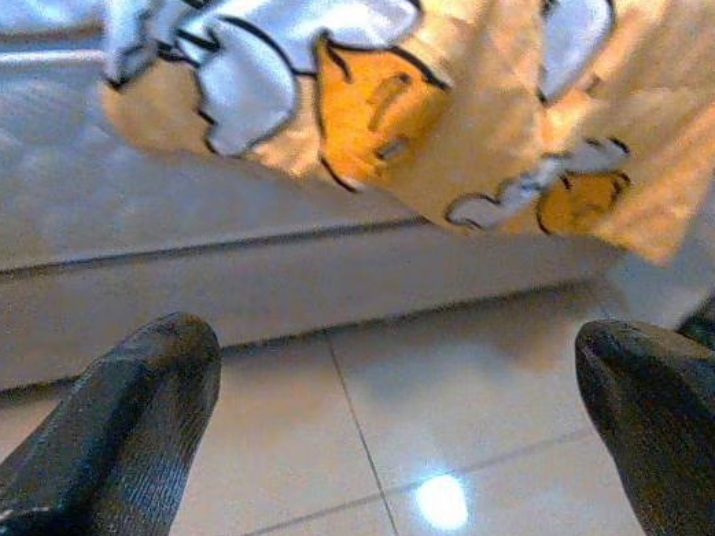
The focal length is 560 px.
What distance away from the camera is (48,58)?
42.3 cm

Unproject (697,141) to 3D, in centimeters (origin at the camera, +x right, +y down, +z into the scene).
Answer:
(44.4, -16.4, 72.7)

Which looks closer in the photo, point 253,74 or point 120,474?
point 120,474

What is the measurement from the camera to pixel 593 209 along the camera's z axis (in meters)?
0.79

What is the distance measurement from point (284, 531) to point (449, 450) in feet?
0.90

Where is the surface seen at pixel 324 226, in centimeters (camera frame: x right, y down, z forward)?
(-4.0, -4.8, 66.9)

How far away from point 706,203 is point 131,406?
1.05 metres

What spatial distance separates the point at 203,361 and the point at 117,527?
35 mm

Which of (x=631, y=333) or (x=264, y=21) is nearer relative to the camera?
(x=631, y=333)

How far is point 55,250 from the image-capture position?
0.56 m

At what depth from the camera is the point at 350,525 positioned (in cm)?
74.9

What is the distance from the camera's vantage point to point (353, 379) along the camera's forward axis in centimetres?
88.6

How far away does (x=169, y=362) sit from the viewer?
7.9 cm

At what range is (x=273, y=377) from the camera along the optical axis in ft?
2.83

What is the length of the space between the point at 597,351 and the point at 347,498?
0.75m

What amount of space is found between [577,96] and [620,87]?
0.181 feet

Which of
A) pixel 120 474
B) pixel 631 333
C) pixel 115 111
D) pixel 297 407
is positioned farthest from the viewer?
pixel 297 407

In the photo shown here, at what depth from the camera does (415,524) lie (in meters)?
0.77

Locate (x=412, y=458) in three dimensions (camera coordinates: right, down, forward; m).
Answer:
(0.082, 0.289, 0.825)

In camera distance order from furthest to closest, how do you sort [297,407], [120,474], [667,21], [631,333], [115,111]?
[297,407]
[667,21]
[115,111]
[631,333]
[120,474]

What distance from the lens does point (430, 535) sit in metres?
0.76

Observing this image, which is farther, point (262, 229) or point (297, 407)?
point (297, 407)

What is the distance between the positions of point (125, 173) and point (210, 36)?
0.16 metres
